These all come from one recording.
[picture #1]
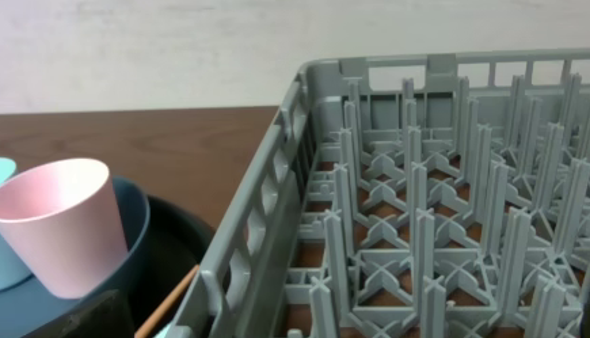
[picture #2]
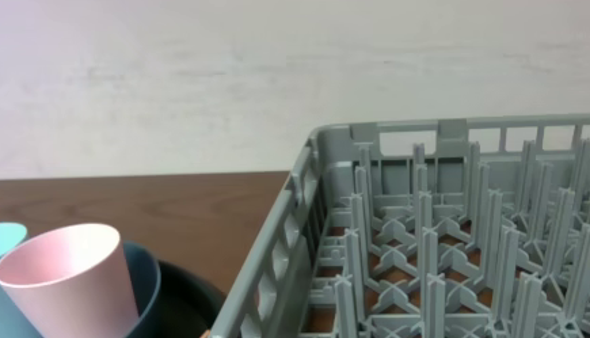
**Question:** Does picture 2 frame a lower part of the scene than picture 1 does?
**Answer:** no

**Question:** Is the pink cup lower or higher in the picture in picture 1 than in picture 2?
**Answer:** higher

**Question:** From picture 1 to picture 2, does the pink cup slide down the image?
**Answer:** yes

